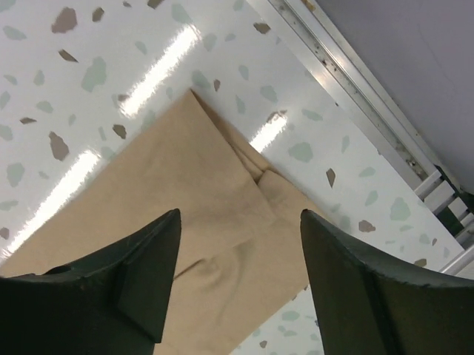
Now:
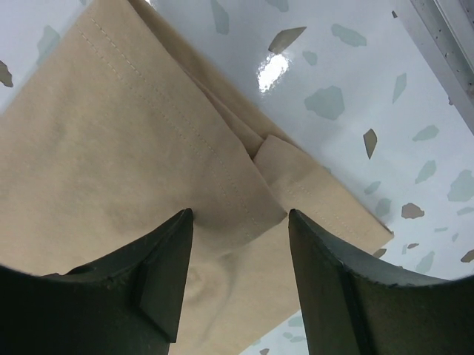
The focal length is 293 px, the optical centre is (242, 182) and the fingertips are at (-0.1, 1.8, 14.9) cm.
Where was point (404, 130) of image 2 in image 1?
[352, 170]
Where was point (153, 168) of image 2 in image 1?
[195, 188]
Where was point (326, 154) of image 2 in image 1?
[303, 184]
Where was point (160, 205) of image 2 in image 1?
[197, 212]
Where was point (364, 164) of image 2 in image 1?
[329, 191]
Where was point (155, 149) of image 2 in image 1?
[198, 176]
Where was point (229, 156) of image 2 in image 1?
[241, 181]
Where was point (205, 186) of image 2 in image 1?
[226, 199]
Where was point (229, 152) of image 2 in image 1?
[242, 179]
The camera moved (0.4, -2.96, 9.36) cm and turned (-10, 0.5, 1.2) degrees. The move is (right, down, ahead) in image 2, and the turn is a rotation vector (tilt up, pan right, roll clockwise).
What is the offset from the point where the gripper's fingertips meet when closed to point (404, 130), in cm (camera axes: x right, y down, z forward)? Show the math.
Same point in image 1: (352, 170)
Lens distortion: small
Corrected for the turn = (352, 170) rotated by (10, -0.5, -1.2) degrees = (351, 116)
Parallax in x = 351 − 404 = -53 px
Pixels from centre = 351 − 242 = 109 px
Depth = (focal length × move right − pixels from centre × move ahead) / parallax = (293 × 0.4 − 109 × 9.36) / (-53) = (117.2 − 1020.24) / (-53) = -903.04 / (-53) = 17.0 cm
Right of the camera = (x − centre x) × depth / focal length = (404 − 242) × 17.0 / 293 = 9.4 cm
Down from the camera = (y − centre y) × depth / focal length = (130 − 182) × 17.0 / 293 = -3.0 cm
From the fingertips = (right, down, depth) − fingertips = (9.4, -3.0, 17.0) − (-0.1, 1.8, 14.9) = (9.5, -4.8, 2.1) cm
If I closed now, would that point be between the fingertips? no
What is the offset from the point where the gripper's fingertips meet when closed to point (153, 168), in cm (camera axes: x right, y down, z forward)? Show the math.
Same point in image 1: (195, 188)
Lens distortion: small
Corrected for the turn = (195, 188) rotated by (10, -0.5, -1.2) degrees = (191, 138)
Parallax in x = 191 − 153 = 38 px
Pixels from centre = 191 − 242 = -51 px
Depth = (focal length × move right − pixels from centre × move ahead) / parallax = (293 × 0.4 − (-51) × 9.36) / 38 = (117.2 − (-477.36)) / 38 = 594.56 / 38 = 15.6 cm
Right of the camera = (x − centre x) × depth / focal length = (153 − 242) × 15.6 / 293 = -4.7 cm
Down from the camera = (y − centre y) × depth / focal length = (168 − 182) × 15.6 / 293 = -0.7 cm
From the fingertips = (right, down, depth) − fingertips = (-4.7, -0.7, 15.6) − (-0.1, 1.8, 14.9) = (-4.6, -2.5, 0.7) cm
If I closed now, would that point be between the fingertips? no
